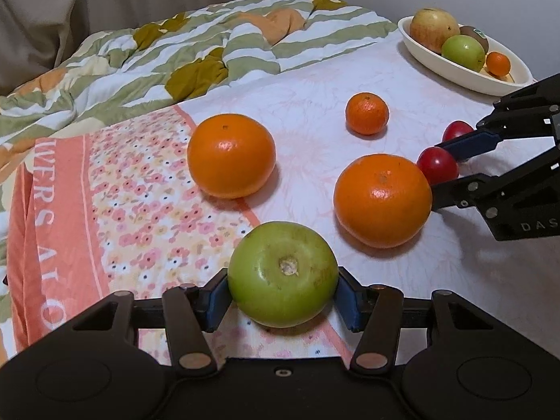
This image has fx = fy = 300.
Prompt: Tell me the width of the green apple at 284,270 in the real world. Measure in centimetres. Reply in plain English.
Response: A gripper closing on the green apple at 284,270 needs an opening of about 4.7 centimetres.

Prompt: hey which is further back, the white bowl or the green apple at 284,270
Reply in plain English.
Response: Of the two, the white bowl and the green apple at 284,270, the farther is the white bowl.

